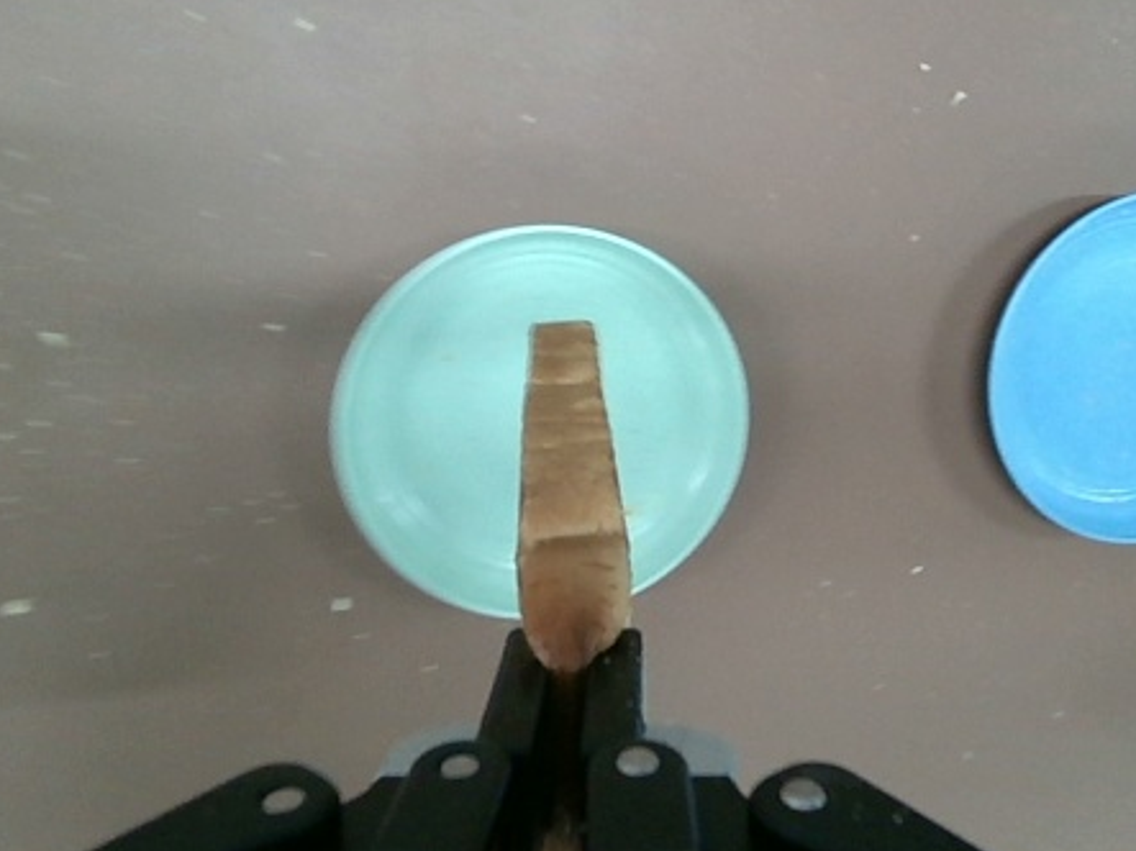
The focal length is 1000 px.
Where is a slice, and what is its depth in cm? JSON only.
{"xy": [570, 519], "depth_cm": 15.5}
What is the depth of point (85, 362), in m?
0.46
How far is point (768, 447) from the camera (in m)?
0.53
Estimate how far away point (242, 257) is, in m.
0.47
